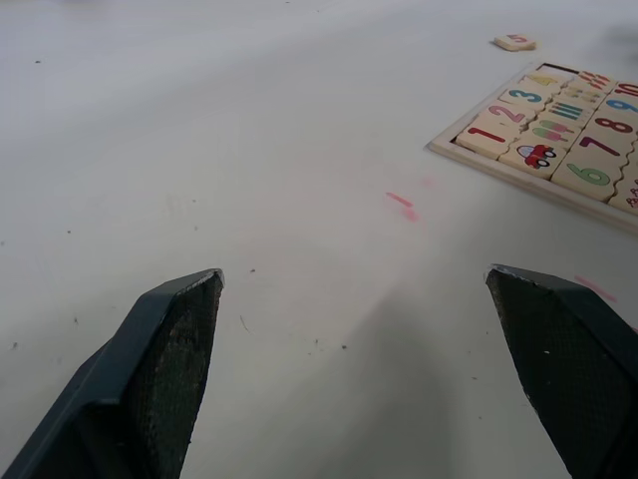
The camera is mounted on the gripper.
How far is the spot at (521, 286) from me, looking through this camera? In camera coordinates, the spot at (521, 286) has a depth of 0.088 m.
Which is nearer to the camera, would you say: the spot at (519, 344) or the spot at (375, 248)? Of the spot at (519, 344) and the spot at (375, 248), the lower depth value goes to the spot at (519, 344).
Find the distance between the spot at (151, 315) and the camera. From the viewpoint of this photo, the spot at (151, 315) is 0.069 m away.
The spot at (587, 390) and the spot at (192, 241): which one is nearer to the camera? Out of the spot at (587, 390) and the spot at (192, 241), closest to the camera is the spot at (587, 390).
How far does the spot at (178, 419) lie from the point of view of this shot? Relative to the camera, the spot at (178, 419) sits at a depth of 0.073 m.
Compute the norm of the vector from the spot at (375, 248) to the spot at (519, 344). The segment joining the spot at (375, 248) and the spot at (519, 344) has a length of 0.085 m.
